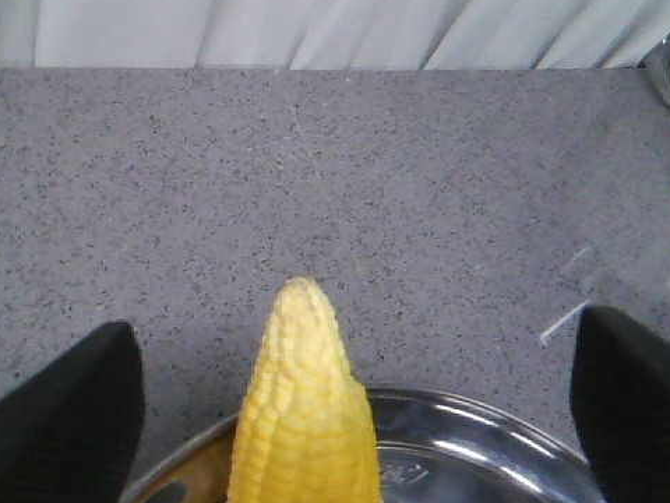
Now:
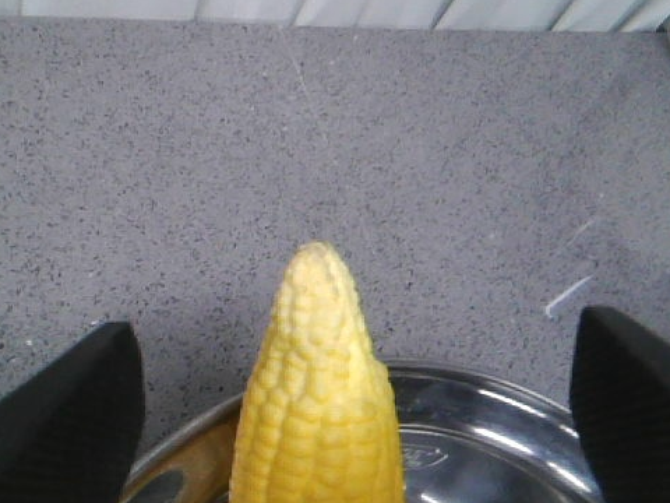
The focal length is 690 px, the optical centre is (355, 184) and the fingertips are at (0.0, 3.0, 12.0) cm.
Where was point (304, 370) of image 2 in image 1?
[291, 390]
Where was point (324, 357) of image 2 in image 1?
[308, 377]
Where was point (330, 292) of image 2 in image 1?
[312, 321]
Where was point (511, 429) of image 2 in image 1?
[485, 447]
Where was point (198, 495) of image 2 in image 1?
out of view
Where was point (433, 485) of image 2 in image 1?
[410, 499]
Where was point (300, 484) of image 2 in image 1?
[288, 489]
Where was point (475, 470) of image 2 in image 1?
[451, 484]
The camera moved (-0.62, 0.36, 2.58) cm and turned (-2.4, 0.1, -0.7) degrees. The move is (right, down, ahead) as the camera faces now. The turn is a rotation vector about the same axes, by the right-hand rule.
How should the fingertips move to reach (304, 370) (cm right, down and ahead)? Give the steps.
Same point in image 1: (291, 390)
Lens distortion: small
With the camera's turn undone = (291, 390) rotated by (2.4, -0.1, 0.7) degrees = (288, 358)
Disparity in x = 288 - 304 = -16 px
Pixels from centre = 288 - 355 = -67 px
Depth = (focal length * move right - pixels from centre * move ahead) / disparity = (690 * (-0.62) - (-67) * 2.58) / (-16) = (-427.8 - (-172.86)) / (-16) = -254.94 / (-16) = 15.9 cm
Right of the camera = (x - centre x) * depth / focal length = (304 - 355) * 15.9 / 690 = -1.2 cm
Down from the camera = (y - centre y) * depth / focal length = (370 - 184) * 15.9 / 690 = 4.3 cm
Offset = (right, down, depth) - fingertips = (-1.2, 4.3, 15.9) - (0.0, 3.0, 12.0) = (-1.2, 1.3, 3.9) cm
Would the fingertips close on that exact spot? no
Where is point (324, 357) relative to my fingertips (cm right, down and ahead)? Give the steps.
Same point in image 1: (308, 377)
Lens distortion: small
With the camera's turn undone = (308, 377) rotated by (2.4, -0.1, 0.7) degrees = (305, 346)
Disparity in x = 305 - 324 = -19 px
Pixels from centre = 305 - 355 = -50 px
Depth = (focal length * move right - pixels from centre * move ahead) / disparity = (690 * (-0.62) - (-50) * 2.58) / (-19) = (-427.8 - (-129)) / (-19) = -298.8 / (-19) = 15.7 cm
Right of the camera = (x - centre x) * depth / focal length = (324 - 355) * 15.7 / 690 = -0.7 cm
Down from the camera = (y - centre y) * depth / focal length = (357 - 184) * 15.7 / 690 = 3.9 cm
Offset = (right, down, depth) - fingertips = (-0.7, 3.9, 15.7) - (0.0, 3.0, 12.0) = (-0.7, 0.9, 3.7) cm
Would the fingertips close on that exact spot? no
